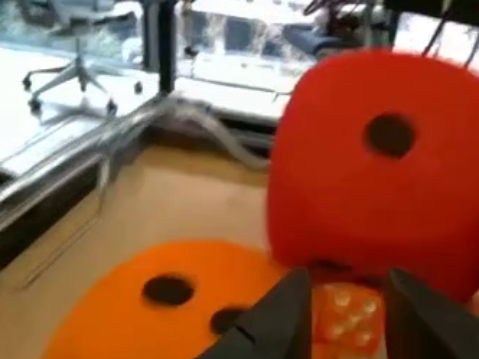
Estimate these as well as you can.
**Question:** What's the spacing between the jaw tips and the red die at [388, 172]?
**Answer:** Around 5.9 centimetres, I'd say.

